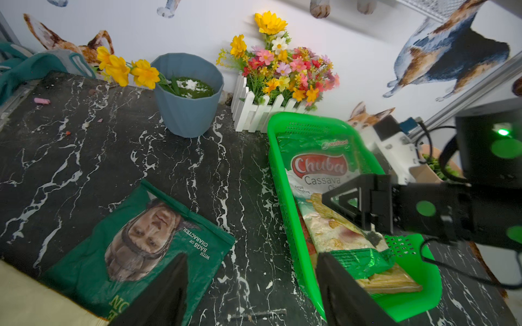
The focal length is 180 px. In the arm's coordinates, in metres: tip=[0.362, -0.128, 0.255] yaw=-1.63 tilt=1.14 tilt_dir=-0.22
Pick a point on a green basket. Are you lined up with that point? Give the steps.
Green basket: pixel (403, 306)
Going straight down, the gripper lands at: (206, 291)
Offset right in the image ≈ 0.275 m
Offset up in the image ≈ -0.018 m
Image right, in the arm's axes = (cos(yaw), sin(yaw)) = (cos(-1.63), sin(-1.63)) = (-0.059, -0.998)
Image up, in the arm's axes = (-sin(yaw), cos(yaw)) = (0.998, -0.059)
Move = offset right × image right + offset up × image up = 0.275 × (-0.059, -0.998) + (-0.018) × (0.998, -0.059) = (-0.034, -0.273) m
Target = tip + move = (0.362, -0.128) + (-0.034, -0.273) = (0.328, -0.401) m
Length of the move = √((-0.034)² + (-0.273)²) = 0.275 m
Lined up (within 0.02 m)? 0.275 ≥ 0.02, so no
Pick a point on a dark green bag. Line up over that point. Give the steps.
Dark green bag: pixel (151, 230)
Going straight down, the gripper lands at: (206, 291)
Offset right in the image ≈ -0.096 m
Offset up in the image ≈ 0.073 m
Image right, in the arm's axes = (cos(yaw), sin(yaw)) = (cos(-1.63), sin(-1.63)) = (-0.059, -0.998)
Image up, in the arm's axes = (-sin(yaw), cos(yaw)) = (0.998, -0.059)
Move = offset right × image right + offset up × image up = -0.096 × (-0.059, -0.998) + 0.073 × (0.998, -0.059) = (0.079, 0.092) m
Target = tip + move = (0.362, -0.128) + (0.079, 0.092) = (0.441, -0.036) m
Length of the move = √(0.079² + 0.092²) = 0.121 m
Lined up before moving (within 0.02 m)? 0.121 ≥ 0.02, so no
